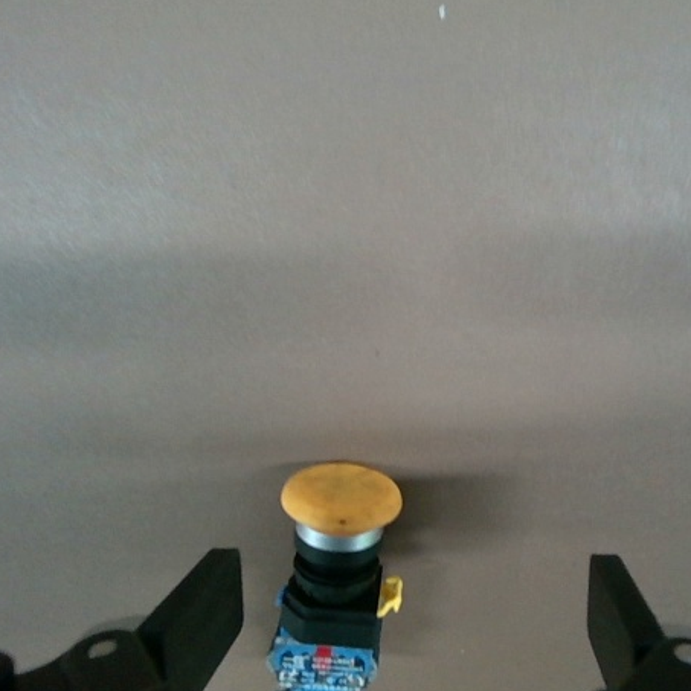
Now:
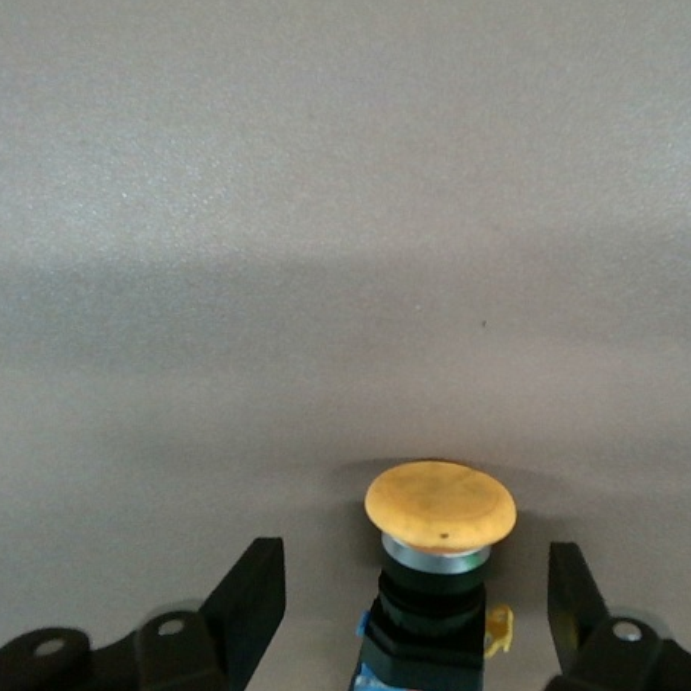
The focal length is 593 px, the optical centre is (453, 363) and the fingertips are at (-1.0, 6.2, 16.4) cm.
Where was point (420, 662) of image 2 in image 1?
[327, 623]
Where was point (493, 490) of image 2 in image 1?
[384, 486]
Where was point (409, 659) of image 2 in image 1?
[318, 621]
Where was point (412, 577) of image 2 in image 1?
[320, 555]
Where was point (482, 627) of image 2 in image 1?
[377, 592]
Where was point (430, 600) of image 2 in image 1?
[334, 572]
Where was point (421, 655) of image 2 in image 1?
[328, 616]
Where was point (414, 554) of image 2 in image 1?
[320, 537]
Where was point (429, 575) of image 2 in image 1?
[333, 553]
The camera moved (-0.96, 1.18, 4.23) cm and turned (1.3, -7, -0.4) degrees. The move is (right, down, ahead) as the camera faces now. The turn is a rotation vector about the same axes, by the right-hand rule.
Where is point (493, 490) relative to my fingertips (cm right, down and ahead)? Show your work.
Same point in image 1: (384, 486)
Lens distortion: small
Without the rotation = (384, 486) rotated by (-1.3, 7, 0.4) degrees = (456, 499)
Parallax in x = 456 - 493 = -37 px
Pixels from centre = 456 - 453 = 3 px
Depth = (focal length * move right - pixels from centre * move ahead) / parallax = (593 * (-0.96) - 3 * 4.23) / (-37) = (-569.28 - 12.69) / (-37) = -581.97 / (-37) = 15.7 cm
Right of the camera = (x - centre x) * depth / focal length = (493 - 453) * 15.7 / 593 = 1.1 cm
Down from the camera = (y - centre y) * depth / focal length = (490 - 363) * 15.7 / 593 = 3.4 cm
Offset = (right, down, depth) - fingertips = (1.1, 3.4, 15.7) - (-1.0, 6.2, 16.4) = (2.1, -2.8, -0.7) cm
Between the fingers? no
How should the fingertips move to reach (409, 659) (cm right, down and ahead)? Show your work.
Same point in image 1: (318, 621)
Lens distortion: small
Without the rotation = (318, 621) rotated by (-1.3, 7, 0.4) degrees = (390, 631)
Parallax in y = 631 - 659 = -28 px
Pixels from centre = 631 - 363 = 268 px
Depth = (focal length * move down - pixels from centre * move ahead) / parallax = (593 * 1.18 - 268 * 4.23) / (-28) = (699.74 - 1133.64) / (-28) = -433.9 / (-28) = 15.5 cm
Right of the camera = (x - centre x) * depth / focal length = (409 - 453) * 15.5 / 593 = -1.2 cm
Down from the camera = (y - centre y) * depth / focal length = (659 - 363) * 15.5 / 593 = 7.7 cm
Offset = (right, down, depth) - fingertips = (-1.2, 7.7, 15.5) - (-1.0, 6.2, 16.4) = (-0.2, 1.5, -0.9) cm
Between the fingers? maybe
